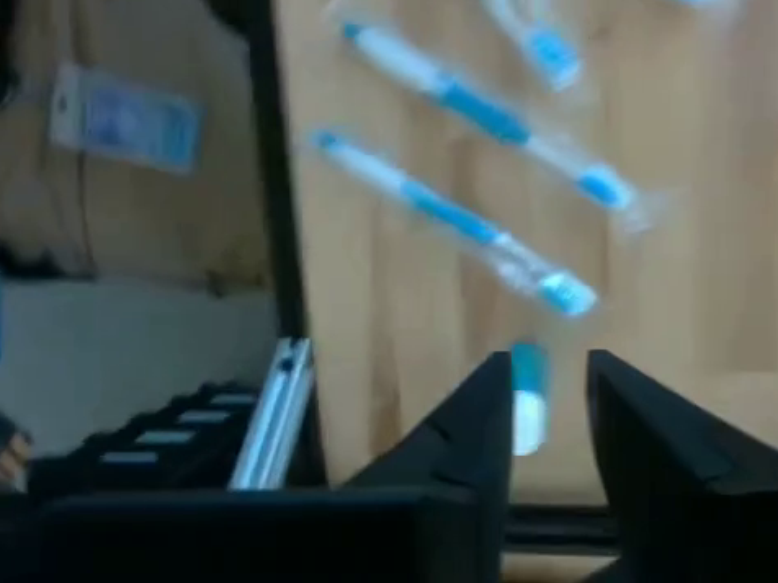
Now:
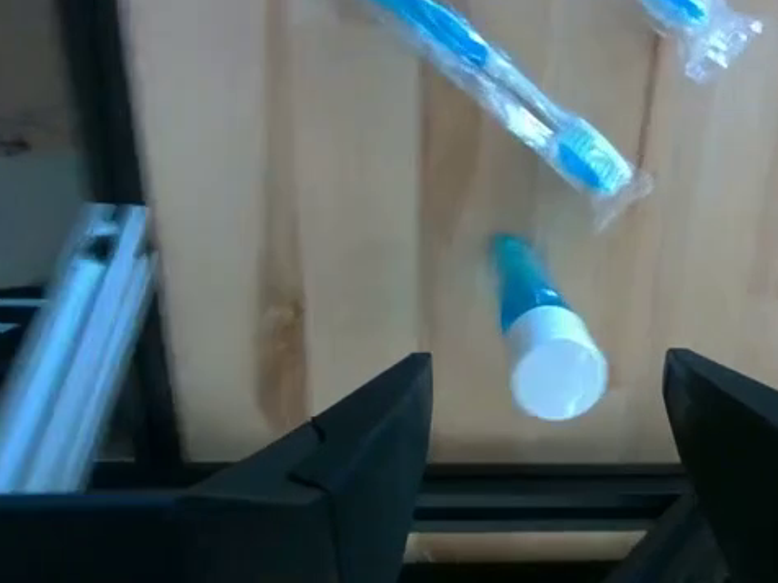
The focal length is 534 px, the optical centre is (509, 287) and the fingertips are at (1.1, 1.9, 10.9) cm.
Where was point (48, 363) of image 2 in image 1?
[260, 433]
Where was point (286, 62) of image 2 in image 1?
[383, 253]
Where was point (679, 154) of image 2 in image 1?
[628, 284]
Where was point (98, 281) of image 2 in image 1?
[285, 384]
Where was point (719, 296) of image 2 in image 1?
[673, 376]
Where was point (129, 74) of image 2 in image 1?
[301, 265]
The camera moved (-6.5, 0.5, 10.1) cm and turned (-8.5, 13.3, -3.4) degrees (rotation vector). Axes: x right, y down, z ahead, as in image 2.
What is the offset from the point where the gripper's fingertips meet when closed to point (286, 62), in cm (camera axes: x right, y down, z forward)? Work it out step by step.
Match in image 1: (383, 253)
Lens distortion: small
Without the rotation = (383, 253) rotated by (8.5, -13.3, 3.4) degrees = (242, 153)
Disparity in y = 153 - 62 = 91 px
Pixels from centre = 153 - 287 = -134 px
Depth = (focal length * move down - pixels from centre * move ahead) / disparity = (534 * 0.5 - (-134) * 10.1) / 91 = (267 - (-1353.4)) / 91 = 1620.4 / 91 = 17.8 cm
Right of the camera = (x - centre x) * depth / focal length = (286 - 509) * 17.8 / 534 = -7.4 cm
Down from the camera = (y - centre y) * depth / focal length = (62 - 287) * 17.8 / 534 = -7.5 cm
From the fingertips = (right, down, depth) - fingertips = (-7.4, -7.5, 17.8) - (1.1, 1.9, 10.9) = (-8.5, -9.4, 6.9) cm
Between the fingers? no
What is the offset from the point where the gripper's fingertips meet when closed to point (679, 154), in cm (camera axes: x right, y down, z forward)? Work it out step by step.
Match in image 1: (628, 284)
Lens distortion: small
Without the rotation = (628, 284) rotated by (8.5, -13.3, 3.4) degrees = (505, 208)
Disparity in x = 505 - 679 = -174 px
Pixels from centre = 505 - 509 = -4 px
Depth = (focal length * move right - pixels from centre * move ahead) / disparity = (534 * (-6.5) - (-4) * 10.1) / (-174) = (-3471 - (-40.4)) / (-174) = -3430.6 / (-174) = 19.7 cm
Right of the camera = (x - centre x) * depth / focal length = (679 - 509) * 19.7 / 534 = 6.3 cm
Down from the camera = (y - centre y) * depth / focal length = (154 - 287) * 19.7 / 534 = -4.9 cm
From the fingertips = (right, down, depth) - fingertips = (6.3, -4.9, 19.7) - (1.1, 1.9, 10.9) = (5.2, -6.8, 8.8) cm
Between the fingers? no
